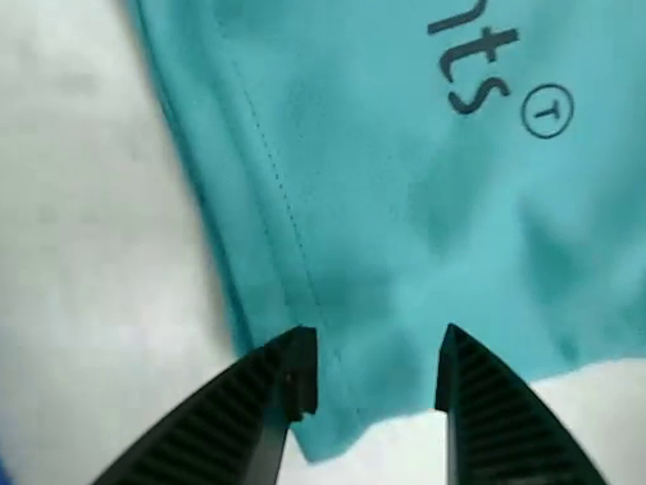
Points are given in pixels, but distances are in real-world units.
What distance separates pixel (x=453, y=132) from pixel (x=155, y=229)?
Straight line: 8.6 cm.
how far away is pixel (x=422, y=303) from the camera in this shot
16.8 cm.
What is the distance between the camera and pixel (x=155, y=229)?
It's about 16.2 cm away.
What's the 3D distance pixel (x=3, y=268) to pixel (x=163, y=99)?
Somewhere around 6.8 cm.
